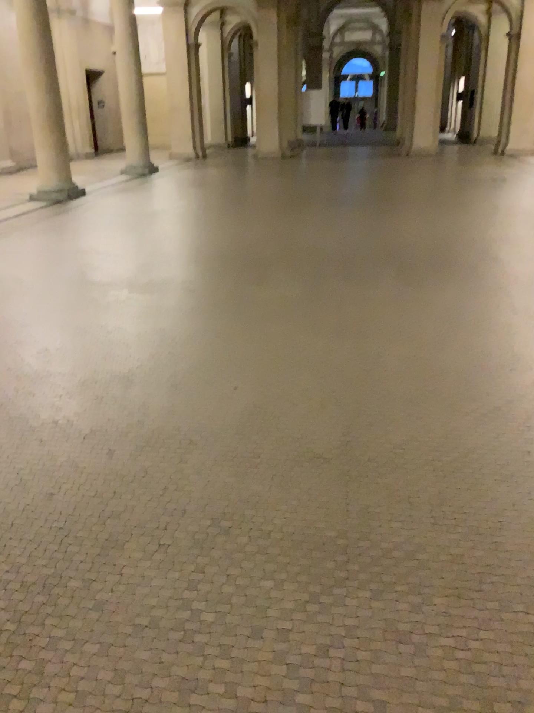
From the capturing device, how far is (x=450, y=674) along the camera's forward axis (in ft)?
5.24

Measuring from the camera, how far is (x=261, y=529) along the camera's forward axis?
7.05ft

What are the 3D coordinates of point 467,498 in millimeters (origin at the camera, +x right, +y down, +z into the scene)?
(781, 580, 2287)

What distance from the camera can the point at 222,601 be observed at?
1842 mm

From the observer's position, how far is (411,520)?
2.18 meters

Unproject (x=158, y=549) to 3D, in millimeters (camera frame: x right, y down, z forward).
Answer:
(-375, 698, 2061)

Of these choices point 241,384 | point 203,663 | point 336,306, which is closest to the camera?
point 203,663

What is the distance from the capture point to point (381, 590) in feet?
6.14

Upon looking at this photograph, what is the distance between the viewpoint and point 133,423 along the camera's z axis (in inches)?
113

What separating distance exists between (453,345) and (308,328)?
3.08 ft

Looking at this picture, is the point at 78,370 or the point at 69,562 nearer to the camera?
the point at 69,562

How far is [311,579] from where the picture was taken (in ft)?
6.31

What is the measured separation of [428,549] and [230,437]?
1.05 meters

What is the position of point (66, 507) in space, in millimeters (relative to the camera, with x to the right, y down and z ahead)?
(-770, 611, 2283)

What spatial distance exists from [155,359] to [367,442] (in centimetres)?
150

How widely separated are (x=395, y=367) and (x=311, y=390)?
56 centimetres

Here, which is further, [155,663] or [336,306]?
[336,306]

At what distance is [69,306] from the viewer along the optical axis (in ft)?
14.7

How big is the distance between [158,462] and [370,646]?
3.98 feet

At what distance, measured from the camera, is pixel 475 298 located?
4.47m

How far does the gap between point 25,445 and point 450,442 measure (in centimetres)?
193

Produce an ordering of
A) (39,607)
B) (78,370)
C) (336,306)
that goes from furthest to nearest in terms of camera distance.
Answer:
(336,306), (78,370), (39,607)

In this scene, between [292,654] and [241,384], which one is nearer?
[292,654]
